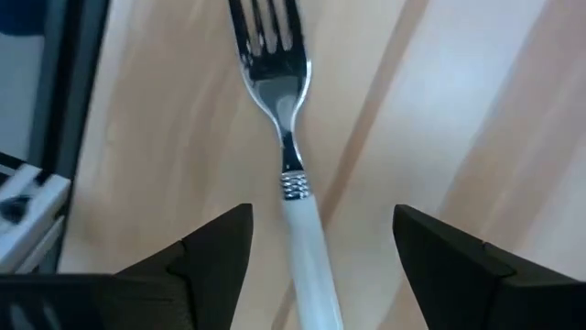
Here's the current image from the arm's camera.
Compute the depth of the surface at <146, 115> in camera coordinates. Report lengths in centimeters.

11.2

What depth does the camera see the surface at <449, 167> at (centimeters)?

10.8

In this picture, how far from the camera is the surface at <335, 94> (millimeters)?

105

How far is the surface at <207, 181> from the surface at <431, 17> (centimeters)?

9.9

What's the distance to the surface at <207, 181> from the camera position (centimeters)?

11.6

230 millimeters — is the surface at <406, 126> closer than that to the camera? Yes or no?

Yes.

